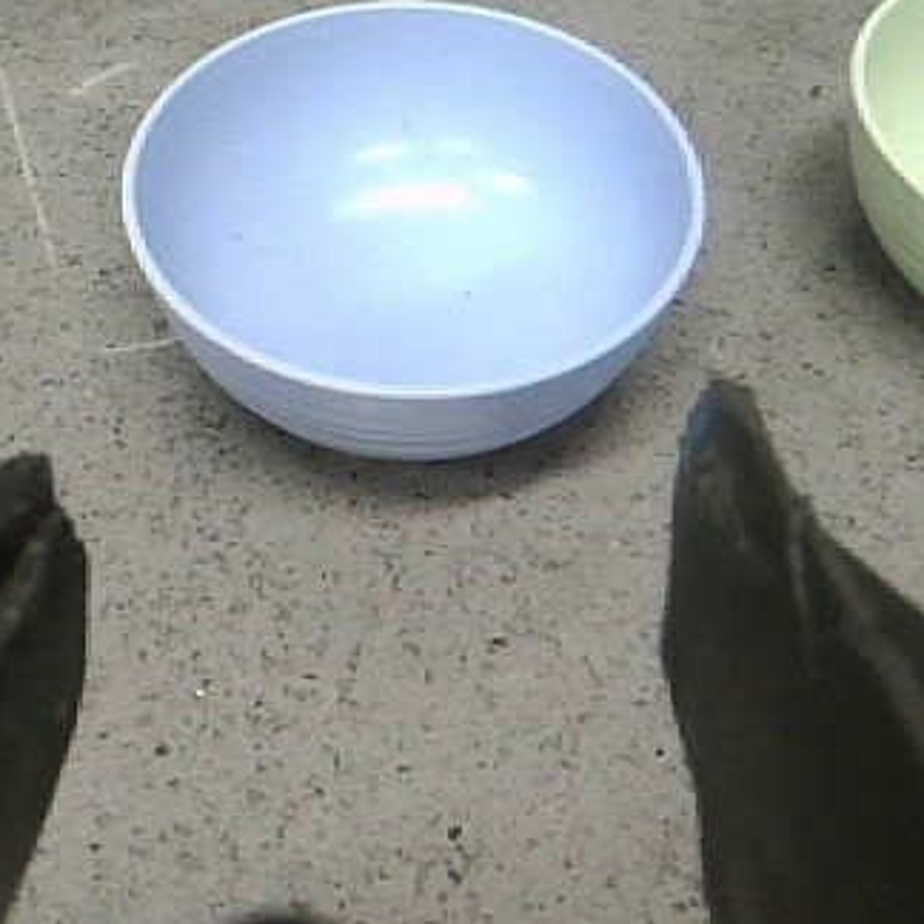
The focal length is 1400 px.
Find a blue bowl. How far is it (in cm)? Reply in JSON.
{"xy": [412, 215], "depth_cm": 37.7}
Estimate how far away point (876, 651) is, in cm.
8.6
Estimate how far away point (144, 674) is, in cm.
29.4
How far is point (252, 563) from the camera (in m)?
0.31
